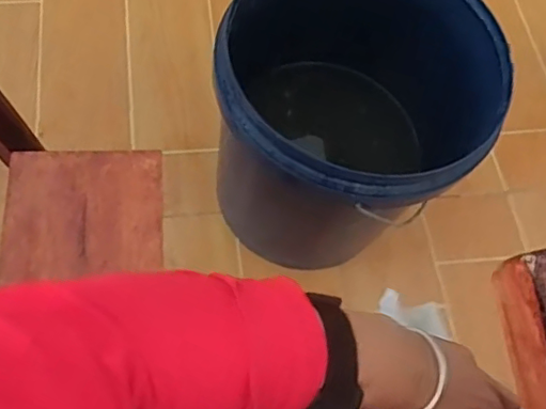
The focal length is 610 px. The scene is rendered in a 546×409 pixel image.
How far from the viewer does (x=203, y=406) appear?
285 millimetres

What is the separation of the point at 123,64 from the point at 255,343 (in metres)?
0.772

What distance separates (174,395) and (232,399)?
0.108 feet

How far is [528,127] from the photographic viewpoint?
3.556ft

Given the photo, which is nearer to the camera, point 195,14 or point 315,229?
point 315,229

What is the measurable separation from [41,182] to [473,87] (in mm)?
485

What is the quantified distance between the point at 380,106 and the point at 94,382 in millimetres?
684

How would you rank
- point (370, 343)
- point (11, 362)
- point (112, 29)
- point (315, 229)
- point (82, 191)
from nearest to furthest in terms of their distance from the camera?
point (11, 362) < point (370, 343) < point (82, 191) < point (315, 229) < point (112, 29)

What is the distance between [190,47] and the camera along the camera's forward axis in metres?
0.989

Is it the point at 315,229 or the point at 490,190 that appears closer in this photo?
the point at 315,229

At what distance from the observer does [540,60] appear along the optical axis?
1.137 meters

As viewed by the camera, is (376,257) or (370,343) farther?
(376,257)

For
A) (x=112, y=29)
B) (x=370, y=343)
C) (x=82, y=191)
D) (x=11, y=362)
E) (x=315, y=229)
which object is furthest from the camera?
(x=112, y=29)

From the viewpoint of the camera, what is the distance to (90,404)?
233 mm

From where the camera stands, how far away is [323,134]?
860 mm

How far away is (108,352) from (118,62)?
79.9cm

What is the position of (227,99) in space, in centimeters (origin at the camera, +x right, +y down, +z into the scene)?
(-4.7, -10.5, 59.8)

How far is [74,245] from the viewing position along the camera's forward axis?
0.532m

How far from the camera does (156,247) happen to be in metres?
0.547

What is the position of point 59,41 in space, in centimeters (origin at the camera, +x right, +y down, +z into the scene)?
(-35.3, -26.9, 95.1)

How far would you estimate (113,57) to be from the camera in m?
0.966

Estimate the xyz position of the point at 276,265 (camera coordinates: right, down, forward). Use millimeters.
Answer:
(2, 87, 906)

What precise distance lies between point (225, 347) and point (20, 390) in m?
0.097
